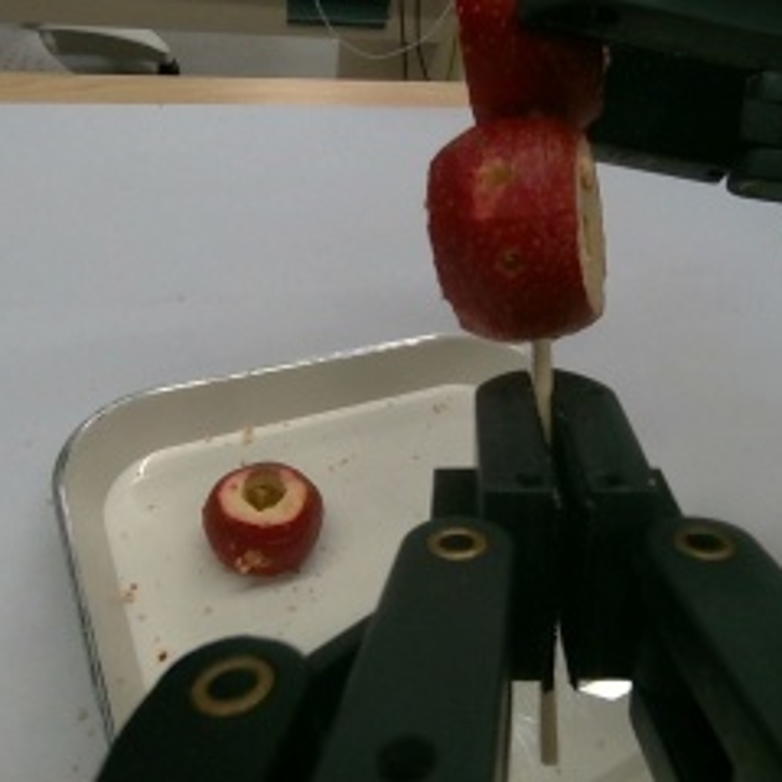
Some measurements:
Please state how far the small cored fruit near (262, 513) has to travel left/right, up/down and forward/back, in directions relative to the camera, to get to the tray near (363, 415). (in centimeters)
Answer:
right 1.6, up 2.2, forward 5.8
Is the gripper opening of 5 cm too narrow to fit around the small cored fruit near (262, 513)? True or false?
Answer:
false
